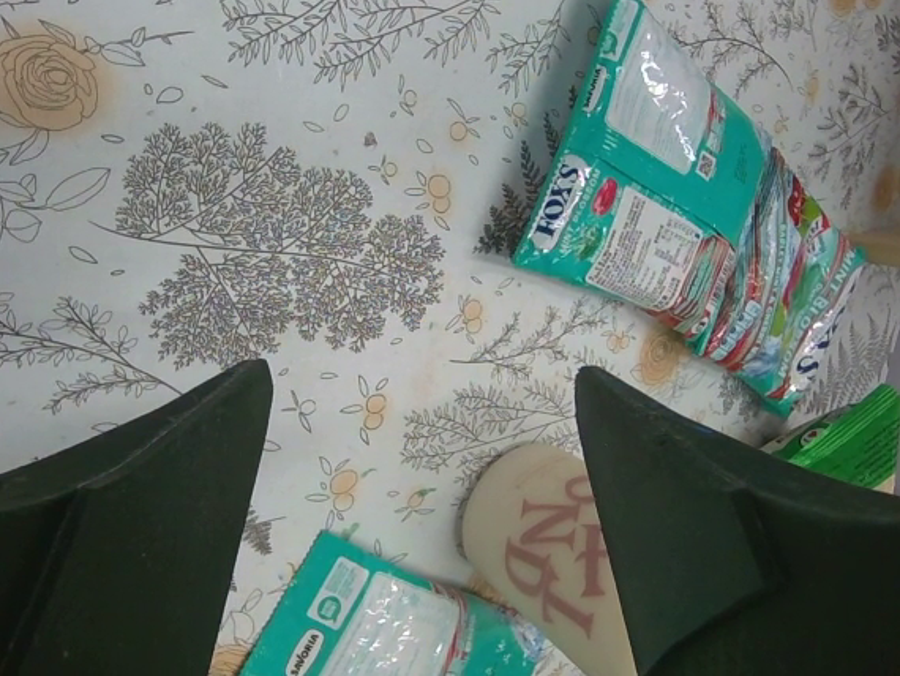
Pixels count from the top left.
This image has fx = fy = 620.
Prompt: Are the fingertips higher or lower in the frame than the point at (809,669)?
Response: Higher.

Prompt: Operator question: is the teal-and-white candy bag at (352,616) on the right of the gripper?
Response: No.

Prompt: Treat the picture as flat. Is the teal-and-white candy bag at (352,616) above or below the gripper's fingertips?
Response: Below.

